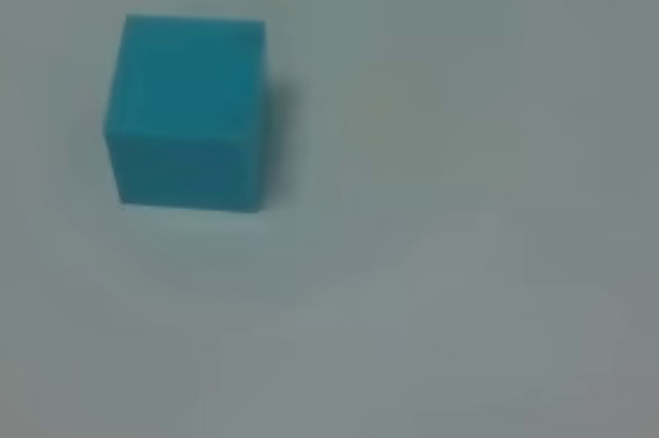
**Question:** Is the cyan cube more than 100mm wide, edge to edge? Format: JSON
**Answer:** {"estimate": false}

